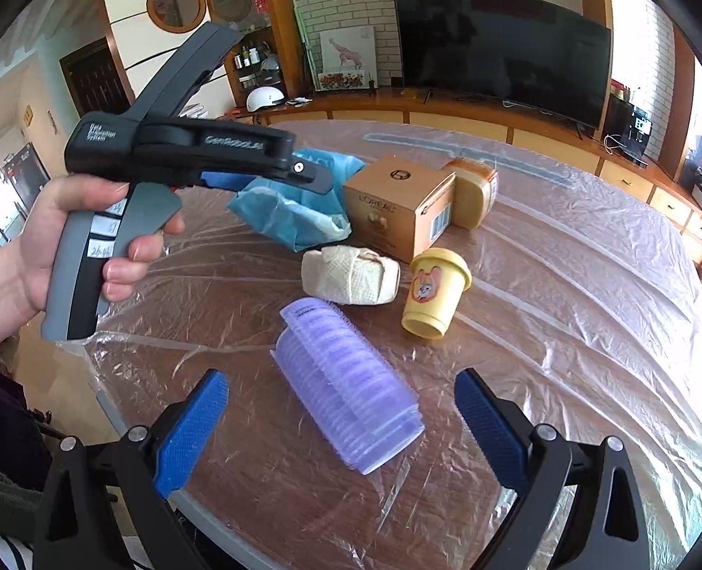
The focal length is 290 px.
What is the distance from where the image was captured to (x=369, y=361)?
109 millimetres

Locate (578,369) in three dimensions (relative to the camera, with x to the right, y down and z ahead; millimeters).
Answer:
(135, 48, 123)

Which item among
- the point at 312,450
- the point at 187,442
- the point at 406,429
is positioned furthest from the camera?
the point at 312,450

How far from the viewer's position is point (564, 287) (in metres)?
0.160

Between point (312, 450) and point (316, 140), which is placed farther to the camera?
point (316, 140)

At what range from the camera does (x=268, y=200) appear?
0.601 feet

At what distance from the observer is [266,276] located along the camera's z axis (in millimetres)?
197

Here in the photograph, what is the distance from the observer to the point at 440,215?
183 mm

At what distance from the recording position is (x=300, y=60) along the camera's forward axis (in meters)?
1.567

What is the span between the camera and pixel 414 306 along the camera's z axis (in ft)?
0.465

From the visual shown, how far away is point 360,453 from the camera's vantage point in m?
0.092

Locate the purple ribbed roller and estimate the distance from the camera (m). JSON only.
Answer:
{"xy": [348, 387], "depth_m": 0.102}

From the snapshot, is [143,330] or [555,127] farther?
[555,127]

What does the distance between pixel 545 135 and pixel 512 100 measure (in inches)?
11.95

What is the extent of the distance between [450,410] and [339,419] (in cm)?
6.0

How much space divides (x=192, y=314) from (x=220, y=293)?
2.6cm

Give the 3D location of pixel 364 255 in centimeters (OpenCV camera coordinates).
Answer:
(0.6, -1.4, 13.6)

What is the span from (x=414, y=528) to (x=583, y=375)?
12.7cm
